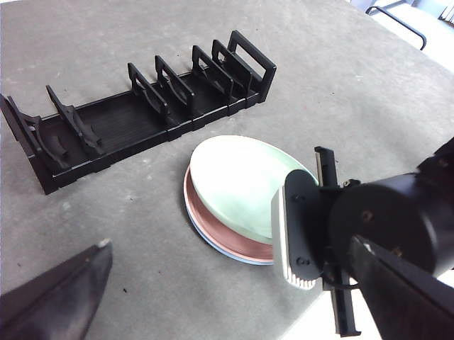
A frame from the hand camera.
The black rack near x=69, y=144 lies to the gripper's left.
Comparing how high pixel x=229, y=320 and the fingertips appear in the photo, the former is lower.
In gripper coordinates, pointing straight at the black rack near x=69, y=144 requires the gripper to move down.
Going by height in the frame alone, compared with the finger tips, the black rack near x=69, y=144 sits higher.
